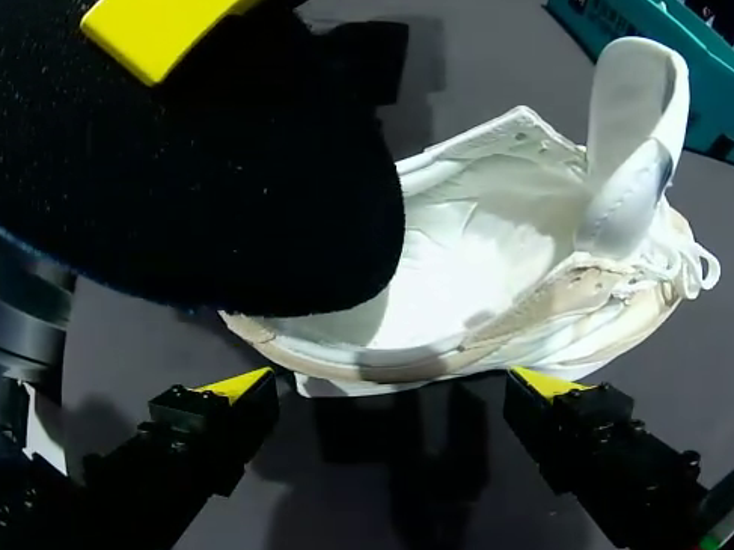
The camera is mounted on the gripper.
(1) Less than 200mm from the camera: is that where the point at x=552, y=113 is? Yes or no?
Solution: no
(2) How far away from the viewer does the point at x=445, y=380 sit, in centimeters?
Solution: That's 17.5cm.
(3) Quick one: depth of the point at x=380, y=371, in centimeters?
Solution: 10.4cm from the camera.
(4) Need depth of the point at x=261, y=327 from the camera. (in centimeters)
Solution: The camera is 9.5cm from the point at x=261, y=327.
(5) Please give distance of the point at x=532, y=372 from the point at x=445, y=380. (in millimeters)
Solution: Roughly 81mm.
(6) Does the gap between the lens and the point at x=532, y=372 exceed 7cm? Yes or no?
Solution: yes
